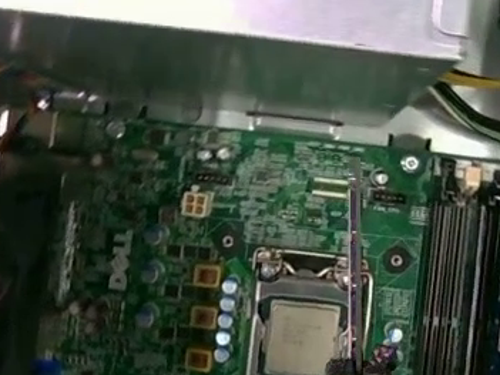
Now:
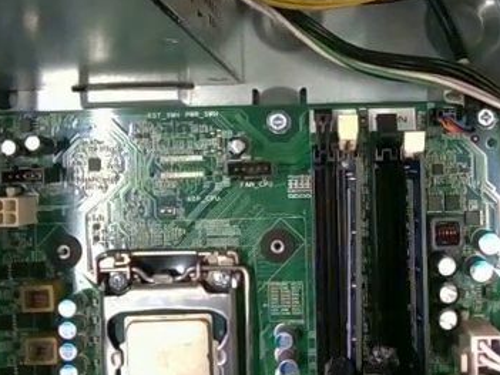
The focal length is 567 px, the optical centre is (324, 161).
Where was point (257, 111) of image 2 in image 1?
[395, 152]
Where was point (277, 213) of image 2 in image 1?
[399, 234]
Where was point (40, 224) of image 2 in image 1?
[211, 217]
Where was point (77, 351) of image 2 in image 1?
[232, 321]
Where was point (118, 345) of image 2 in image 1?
[264, 321]
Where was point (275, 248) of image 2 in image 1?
[394, 262]
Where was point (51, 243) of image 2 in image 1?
[218, 233]
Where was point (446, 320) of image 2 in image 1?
out of view
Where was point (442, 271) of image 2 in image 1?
out of view
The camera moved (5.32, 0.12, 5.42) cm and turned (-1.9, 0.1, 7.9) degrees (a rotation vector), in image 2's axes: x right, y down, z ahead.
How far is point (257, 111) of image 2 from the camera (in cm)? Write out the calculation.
Match in image 1: (395, 152)
Lens distortion: small
With the camera's turn undone = (395, 152) rotated by (1.9, -0.1, -7.9) degrees = (391, 124)
Shift in x = 391 - 257 = 134 px
Pixels from centre = 391 - 324 = 67 px
Depth = (focal length * move right - pixels from centre * move ahead) / shift = (567 * 5.32 - 67 * 5.42) / 134 = (3016.44 - 363.14) / 134 = 2653.3 / 134 = 19.8 cm
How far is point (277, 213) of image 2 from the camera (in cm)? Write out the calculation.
Match in image 1: (399, 234)
Lens distortion: small
With the camera's turn undone = (399, 234) rotated by (1.9, -0.1, -7.9) degrees = (406, 204)
Shift in x = 406 - 277 = 129 px
Pixels from centre = 406 - 324 = 82 px
Depth = (focal length * move right - pixels from centre * move ahead) / shift = (567 * 5.32 - 82 * 5.42) / 129 = (3016.44 - 444.44) / 129 = 2572 / 129 = 19.9 cm
